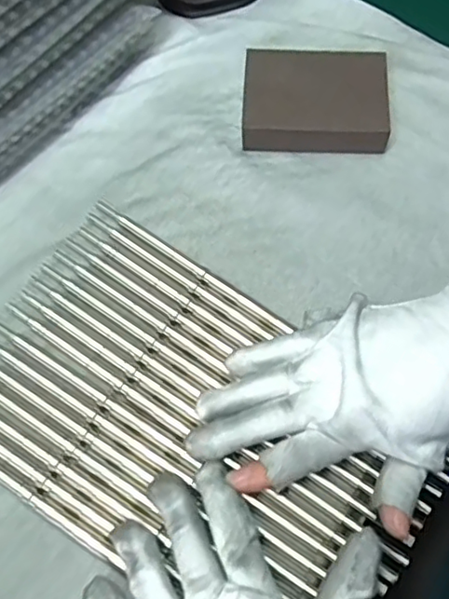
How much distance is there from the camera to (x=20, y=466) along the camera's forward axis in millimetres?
341

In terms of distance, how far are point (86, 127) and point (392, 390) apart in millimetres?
280

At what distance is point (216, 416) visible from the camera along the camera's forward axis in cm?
32.9

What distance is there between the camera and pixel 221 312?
1.203ft

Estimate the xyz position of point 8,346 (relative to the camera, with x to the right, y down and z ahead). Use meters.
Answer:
(-0.124, 0.027, 0.372)

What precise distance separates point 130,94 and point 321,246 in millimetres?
179

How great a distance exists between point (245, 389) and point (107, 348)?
88mm

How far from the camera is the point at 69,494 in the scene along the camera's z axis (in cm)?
33.2

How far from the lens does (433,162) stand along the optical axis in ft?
1.33

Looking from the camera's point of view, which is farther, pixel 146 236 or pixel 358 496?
pixel 146 236

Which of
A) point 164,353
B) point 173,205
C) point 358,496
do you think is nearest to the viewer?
point 358,496

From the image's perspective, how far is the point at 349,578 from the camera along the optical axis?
27.0cm

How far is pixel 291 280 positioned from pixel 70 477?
6.58 inches

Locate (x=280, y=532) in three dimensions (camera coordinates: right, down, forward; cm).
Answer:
(3.0, 12.0, 31.7)

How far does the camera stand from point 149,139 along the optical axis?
16.73 inches

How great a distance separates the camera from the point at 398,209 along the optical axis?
38.7cm

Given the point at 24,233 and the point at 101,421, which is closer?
the point at 101,421

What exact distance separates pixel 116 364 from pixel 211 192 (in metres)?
0.13

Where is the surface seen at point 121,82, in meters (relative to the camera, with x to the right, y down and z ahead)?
(-0.072, -0.154, 0.442)

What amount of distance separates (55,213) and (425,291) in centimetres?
24.2

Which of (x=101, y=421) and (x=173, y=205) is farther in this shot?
(x=173, y=205)

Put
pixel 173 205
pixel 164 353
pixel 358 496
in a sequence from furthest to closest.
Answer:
1. pixel 173 205
2. pixel 164 353
3. pixel 358 496

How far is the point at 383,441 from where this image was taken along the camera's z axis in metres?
0.29
